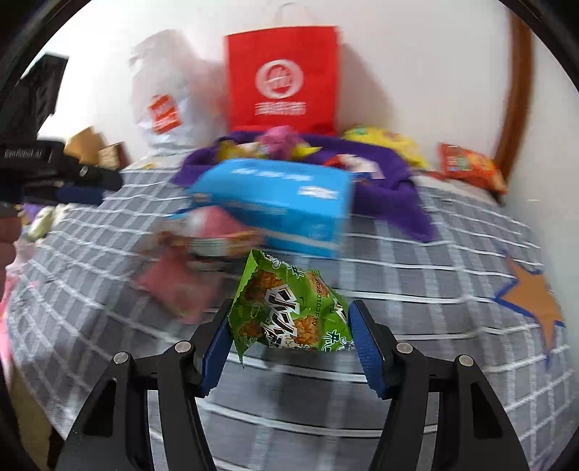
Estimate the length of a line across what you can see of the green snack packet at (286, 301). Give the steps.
Actual size ≈ 5.5 cm
Edge pixels: (232, 308), (339, 295)
Size in the image = √((339 − 232)² + (308 − 295)²) = 108 px
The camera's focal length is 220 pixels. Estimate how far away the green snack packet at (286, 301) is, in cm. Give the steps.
Distance = focal length × actual size / size in the image = 220 × 5.5 / 108 = 11.2 cm
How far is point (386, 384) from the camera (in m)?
0.06
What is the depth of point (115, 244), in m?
0.23
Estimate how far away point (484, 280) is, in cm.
18.1
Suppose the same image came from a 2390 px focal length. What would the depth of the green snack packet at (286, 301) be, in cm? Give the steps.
Distance = focal length × actual size / size in the image = 2390 × 5.5 / 108 = 121.7 cm
